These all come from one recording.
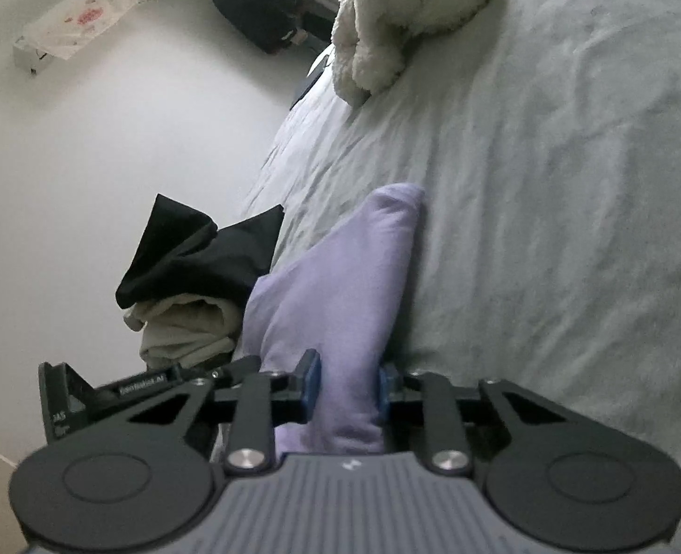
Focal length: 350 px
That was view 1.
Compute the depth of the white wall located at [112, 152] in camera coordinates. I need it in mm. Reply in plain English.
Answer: Approximately 1406 mm.
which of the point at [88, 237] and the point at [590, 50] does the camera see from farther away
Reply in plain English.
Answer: I think the point at [88, 237].
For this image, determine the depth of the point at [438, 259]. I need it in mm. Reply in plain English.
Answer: Maybe 155 mm.
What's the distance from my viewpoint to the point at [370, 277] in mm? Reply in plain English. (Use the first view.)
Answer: I'd say 163 mm.
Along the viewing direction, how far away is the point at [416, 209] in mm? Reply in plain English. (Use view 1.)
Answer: About 173 mm.
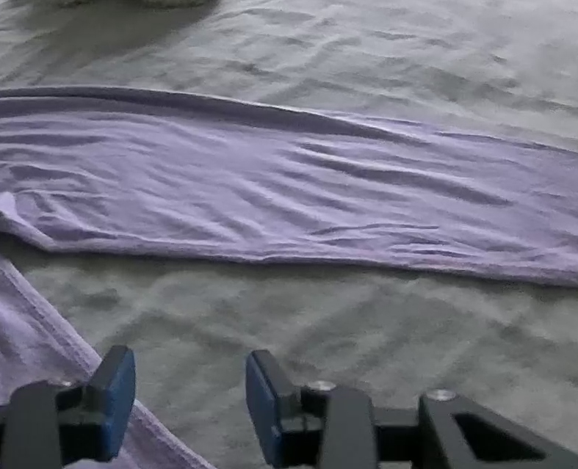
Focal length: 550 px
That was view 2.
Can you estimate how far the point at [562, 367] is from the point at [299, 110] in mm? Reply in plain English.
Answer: 225 mm or so.
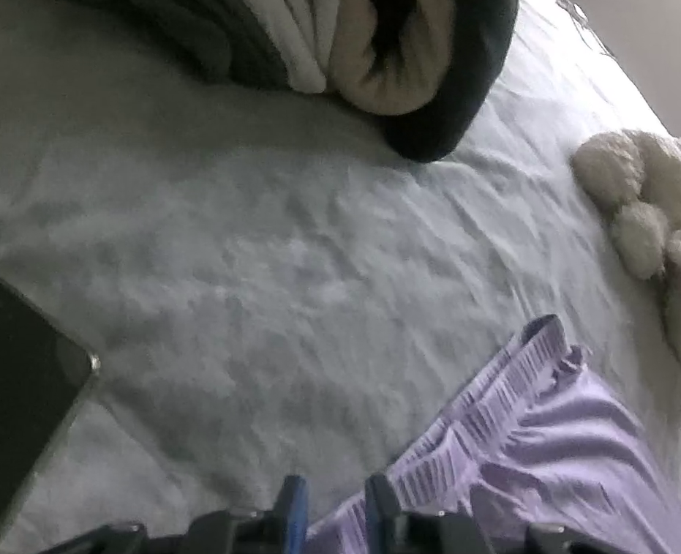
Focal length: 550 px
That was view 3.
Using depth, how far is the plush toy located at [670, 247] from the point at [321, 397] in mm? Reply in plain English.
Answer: Around 436 mm.
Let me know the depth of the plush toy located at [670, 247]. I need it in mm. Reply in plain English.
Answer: Looks like 470 mm.
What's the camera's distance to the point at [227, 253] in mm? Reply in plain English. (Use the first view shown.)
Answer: Estimated at 403 mm.
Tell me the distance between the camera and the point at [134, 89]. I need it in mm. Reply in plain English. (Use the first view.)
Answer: About 1485 mm from the camera.
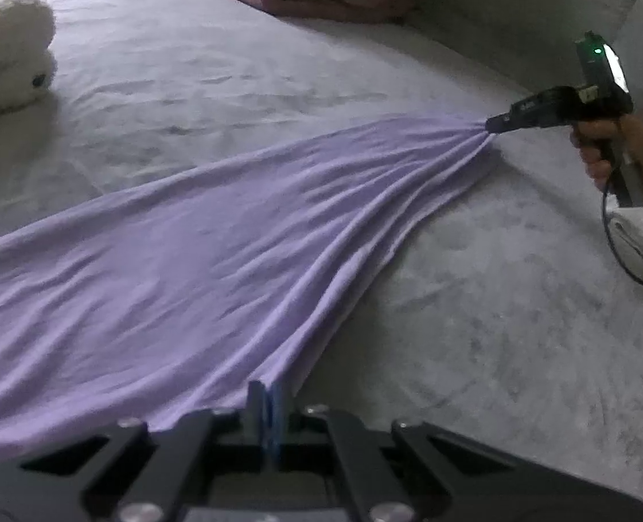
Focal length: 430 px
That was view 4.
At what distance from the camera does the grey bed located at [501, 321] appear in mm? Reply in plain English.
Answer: 281 mm.
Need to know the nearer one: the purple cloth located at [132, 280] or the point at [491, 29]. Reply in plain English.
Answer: The purple cloth located at [132, 280], I think.
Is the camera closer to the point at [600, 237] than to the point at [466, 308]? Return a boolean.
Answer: false
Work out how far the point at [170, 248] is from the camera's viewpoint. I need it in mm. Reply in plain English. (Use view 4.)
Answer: That's 237 mm.
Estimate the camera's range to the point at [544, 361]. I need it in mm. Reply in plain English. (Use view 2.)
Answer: Depth: 225 mm.
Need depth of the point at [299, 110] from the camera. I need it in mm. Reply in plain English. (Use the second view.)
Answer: I'd estimate 353 mm.
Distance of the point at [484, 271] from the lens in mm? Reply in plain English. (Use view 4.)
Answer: The camera is 317 mm from the point at [484, 271].
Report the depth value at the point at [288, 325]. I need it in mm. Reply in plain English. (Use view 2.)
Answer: 237 mm, roughly.
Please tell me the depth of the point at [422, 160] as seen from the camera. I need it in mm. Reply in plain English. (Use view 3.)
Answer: Its depth is about 321 mm.
